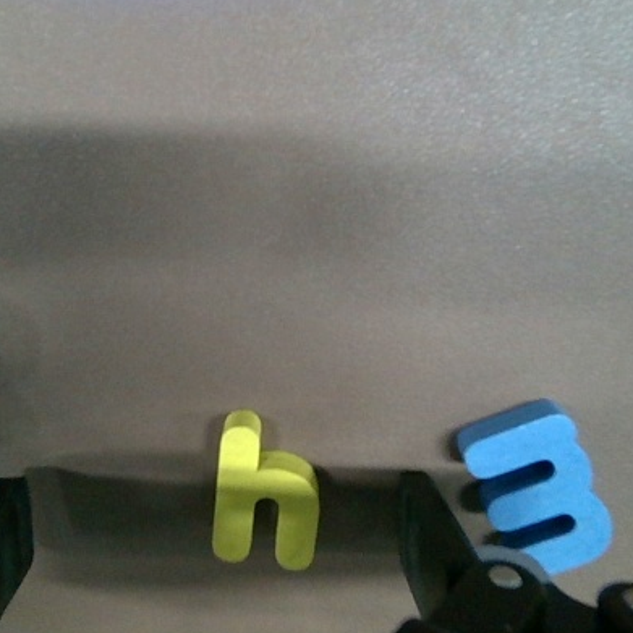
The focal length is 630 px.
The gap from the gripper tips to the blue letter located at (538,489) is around 8 centimetres.
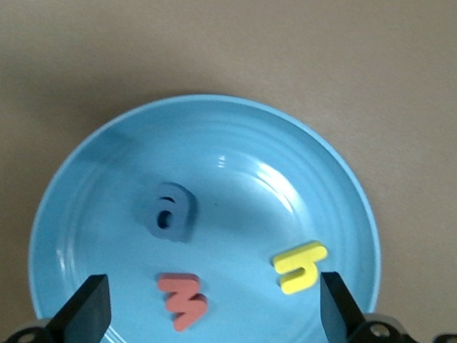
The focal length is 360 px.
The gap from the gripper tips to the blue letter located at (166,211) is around 6 centimetres.
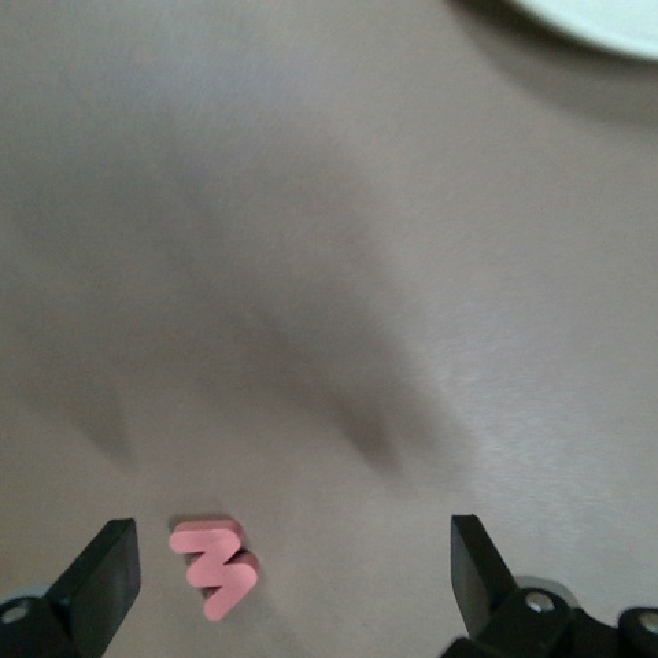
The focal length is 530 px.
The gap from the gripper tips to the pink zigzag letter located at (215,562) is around 4 centimetres.
